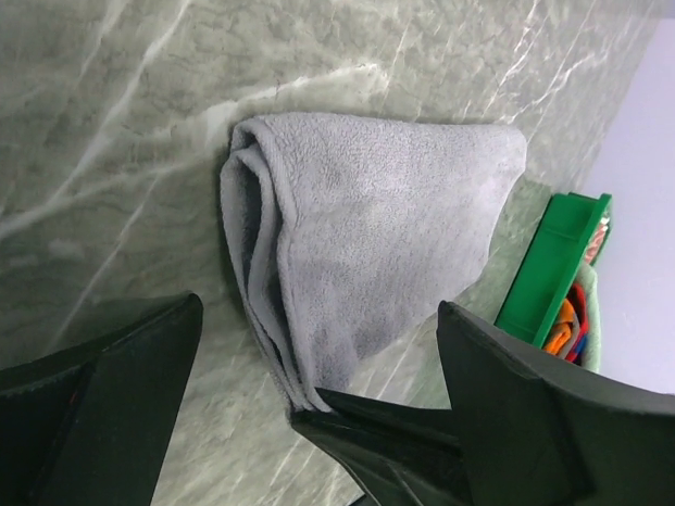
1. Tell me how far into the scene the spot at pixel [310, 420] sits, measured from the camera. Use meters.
0.155 m.
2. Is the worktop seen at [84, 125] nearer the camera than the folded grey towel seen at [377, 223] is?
Yes.
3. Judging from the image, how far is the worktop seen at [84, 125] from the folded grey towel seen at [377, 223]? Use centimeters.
12.4 cm.
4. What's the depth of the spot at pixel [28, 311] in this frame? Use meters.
0.109 m.
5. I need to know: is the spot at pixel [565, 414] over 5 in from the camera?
No.
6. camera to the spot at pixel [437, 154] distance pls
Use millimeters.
213 mm.
